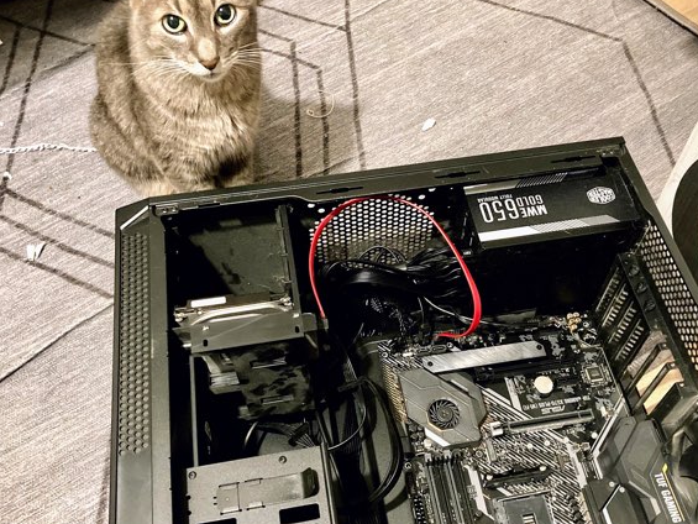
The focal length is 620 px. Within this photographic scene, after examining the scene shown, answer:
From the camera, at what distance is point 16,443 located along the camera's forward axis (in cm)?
106

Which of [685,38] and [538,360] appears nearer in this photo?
[538,360]

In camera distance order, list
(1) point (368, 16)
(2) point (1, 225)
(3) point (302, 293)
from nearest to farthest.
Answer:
(3) point (302, 293) < (2) point (1, 225) < (1) point (368, 16)

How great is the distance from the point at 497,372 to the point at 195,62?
0.62m

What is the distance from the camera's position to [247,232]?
2.59 ft

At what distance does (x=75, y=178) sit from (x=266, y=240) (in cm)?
73

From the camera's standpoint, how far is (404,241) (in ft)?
2.79

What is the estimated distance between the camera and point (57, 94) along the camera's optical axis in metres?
1.47

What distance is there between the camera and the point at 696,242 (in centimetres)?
106

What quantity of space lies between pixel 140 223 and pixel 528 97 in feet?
3.21

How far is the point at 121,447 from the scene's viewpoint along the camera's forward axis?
0.61 m

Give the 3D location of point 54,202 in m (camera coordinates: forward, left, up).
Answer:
(1.31, 0.60, 0.12)

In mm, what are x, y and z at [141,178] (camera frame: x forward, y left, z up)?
(1179, 385, 154)

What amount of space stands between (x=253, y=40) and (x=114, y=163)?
375mm

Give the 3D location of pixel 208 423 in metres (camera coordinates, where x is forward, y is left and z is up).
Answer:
(0.71, 0.16, -0.18)

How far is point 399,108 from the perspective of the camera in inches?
55.1

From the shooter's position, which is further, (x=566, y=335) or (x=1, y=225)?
(x=1, y=225)

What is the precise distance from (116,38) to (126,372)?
0.69 meters

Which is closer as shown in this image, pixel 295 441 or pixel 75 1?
pixel 295 441

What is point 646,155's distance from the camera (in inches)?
51.6

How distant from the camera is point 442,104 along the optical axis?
4.59 ft

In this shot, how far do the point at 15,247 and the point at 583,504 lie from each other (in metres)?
1.13

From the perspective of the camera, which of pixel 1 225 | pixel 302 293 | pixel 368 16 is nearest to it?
pixel 302 293
